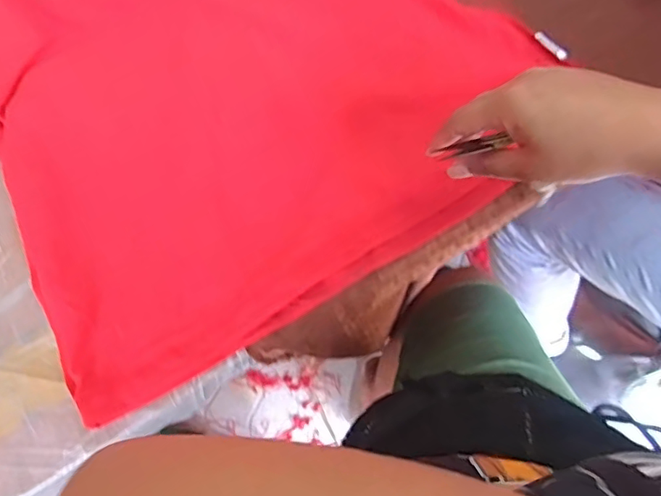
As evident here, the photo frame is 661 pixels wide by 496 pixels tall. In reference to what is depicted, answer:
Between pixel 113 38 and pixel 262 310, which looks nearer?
pixel 262 310

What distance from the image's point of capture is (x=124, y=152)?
44.4 centimetres

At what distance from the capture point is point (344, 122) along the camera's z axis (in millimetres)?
470

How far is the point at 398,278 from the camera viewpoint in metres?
0.454

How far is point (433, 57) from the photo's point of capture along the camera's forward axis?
0.512 m

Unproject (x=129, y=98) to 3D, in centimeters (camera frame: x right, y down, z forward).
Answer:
(-18.8, -14.0, 45.9)

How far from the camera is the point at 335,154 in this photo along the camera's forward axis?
461 millimetres

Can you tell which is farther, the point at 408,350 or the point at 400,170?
the point at 408,350

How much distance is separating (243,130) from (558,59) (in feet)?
0.947

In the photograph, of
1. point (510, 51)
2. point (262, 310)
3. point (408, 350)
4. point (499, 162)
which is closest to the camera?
point (499, 162)

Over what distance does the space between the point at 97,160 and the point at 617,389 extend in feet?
3.058

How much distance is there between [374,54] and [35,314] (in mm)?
383

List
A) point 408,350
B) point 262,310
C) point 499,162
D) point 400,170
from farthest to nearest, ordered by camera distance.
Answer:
point 408,350 → point 400,170 → point 262,310 → point 499,162

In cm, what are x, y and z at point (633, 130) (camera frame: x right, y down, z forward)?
(15.9, -6.5, 32.2)

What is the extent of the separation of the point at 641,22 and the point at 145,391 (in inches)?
23.94

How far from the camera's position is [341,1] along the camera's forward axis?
515 mm

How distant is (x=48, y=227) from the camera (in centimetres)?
41.2

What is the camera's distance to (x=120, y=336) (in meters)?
0.400

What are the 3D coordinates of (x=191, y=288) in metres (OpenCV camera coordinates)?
(-0.114, 0.033, 0.416)

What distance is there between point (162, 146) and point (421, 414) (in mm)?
302

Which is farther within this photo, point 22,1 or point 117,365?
point 22,1

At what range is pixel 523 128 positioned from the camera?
34.3 centimetres

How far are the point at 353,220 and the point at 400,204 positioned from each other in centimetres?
4.0
